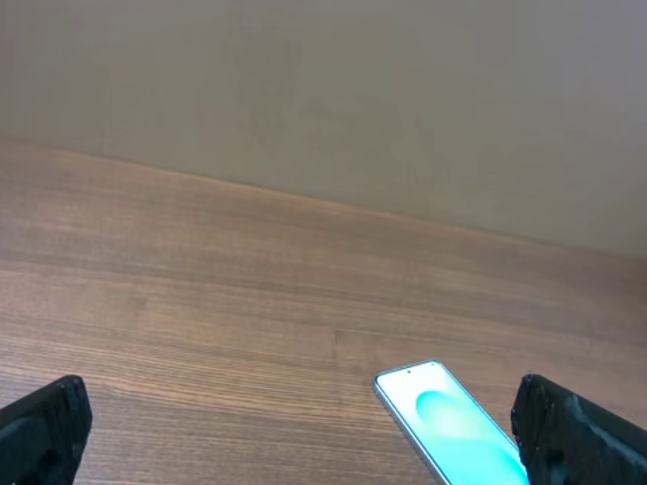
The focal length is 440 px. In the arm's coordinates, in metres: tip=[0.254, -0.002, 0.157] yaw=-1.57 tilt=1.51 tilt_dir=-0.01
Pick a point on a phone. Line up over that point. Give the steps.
Phone: pixel (471, 456)
Where the gripper would land: below the image
Offset right in the image ~ 0.152 m
Offset up in the image ~ 0.118 m
Image right, in the arm's axes = (cos(yaw), sin(yaw)) = (cos(-1.57), sin(-1.57)) = (0.001, -1.000)
Image up, in the arm's axes = (-sin(yaw), cos(yaw)) = (1.000, 0.001)
Move = offset right * image right + offset up * image up = 0.152 * (0.001, -1.000) + 0.118 * (1.000, 0.001) = (0.118, -0.152) m
Goal = tip + move = (0.254, -0.002) + (0.118, -0.152) = (0.372, -0.154) m
Distance to move = sqrt(0.118**2 + (-0.152)**2) = 0.192 m
Lined up before the move (within 0.02 m)? 0.192 >= 0.02, so no
